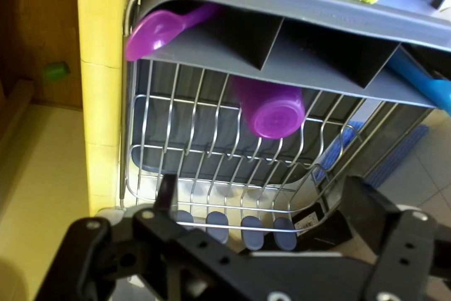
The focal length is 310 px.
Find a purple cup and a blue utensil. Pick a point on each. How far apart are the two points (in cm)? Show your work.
Purple cup: at (272, 109), depth ~ 29.2 cm
Blue utensil: at (449, 98), depth ~ 26.5 cm
Difference across the image ~ 14.6 cm
Depth difference = 29.2 - 26.5 = 2.7 cm
Distance = sqrt(difference across the image**2 + depth difference**2) = sqrt(14.6**2 + 2.7**2) = 14.8 cm
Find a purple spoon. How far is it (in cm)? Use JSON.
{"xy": [158, 31], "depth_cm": 21.8}
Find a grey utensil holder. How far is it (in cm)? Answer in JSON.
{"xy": [214, 54], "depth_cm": 24.7}
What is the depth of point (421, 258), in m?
0.086
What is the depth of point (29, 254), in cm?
105.6
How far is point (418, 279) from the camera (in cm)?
7.7
